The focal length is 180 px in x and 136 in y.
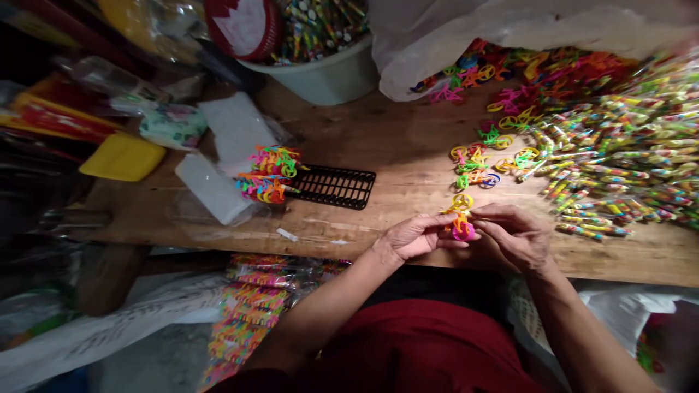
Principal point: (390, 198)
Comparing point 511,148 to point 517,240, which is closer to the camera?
point 517,240

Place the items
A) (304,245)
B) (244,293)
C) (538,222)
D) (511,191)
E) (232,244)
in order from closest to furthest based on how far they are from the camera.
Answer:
(538,222) < (511,191) < (304,245) < (232,244) < (244,293)

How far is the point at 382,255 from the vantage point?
0.24 m

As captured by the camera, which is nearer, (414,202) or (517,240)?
(517,240)

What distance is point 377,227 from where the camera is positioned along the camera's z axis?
1.125 ft

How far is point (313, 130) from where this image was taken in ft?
1.39

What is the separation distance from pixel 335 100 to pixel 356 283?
1.628ft

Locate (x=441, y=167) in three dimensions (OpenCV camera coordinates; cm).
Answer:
(10.1, -8.0, 34.6)

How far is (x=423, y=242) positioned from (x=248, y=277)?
0.80 m

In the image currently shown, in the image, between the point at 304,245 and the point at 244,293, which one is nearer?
the point at 304,245

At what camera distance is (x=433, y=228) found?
0.880ft

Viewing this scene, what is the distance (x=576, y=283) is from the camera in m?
0.33

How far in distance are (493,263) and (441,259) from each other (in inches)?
3.40

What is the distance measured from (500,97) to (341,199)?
1.378 ft

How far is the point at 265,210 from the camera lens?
15.47 inches

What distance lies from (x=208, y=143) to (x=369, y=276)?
0.60m

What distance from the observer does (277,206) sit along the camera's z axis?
0.39 metres

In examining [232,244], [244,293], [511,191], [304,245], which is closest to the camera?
[511,191]

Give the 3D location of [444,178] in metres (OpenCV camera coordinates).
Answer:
(0.106, -0.050, 0.340)

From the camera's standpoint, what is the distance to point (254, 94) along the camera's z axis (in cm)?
47.7

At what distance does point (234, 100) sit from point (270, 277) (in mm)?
751

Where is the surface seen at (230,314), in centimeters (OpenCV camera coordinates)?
(-60.2, 58.2, 66.4)

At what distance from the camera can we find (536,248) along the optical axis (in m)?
0.20
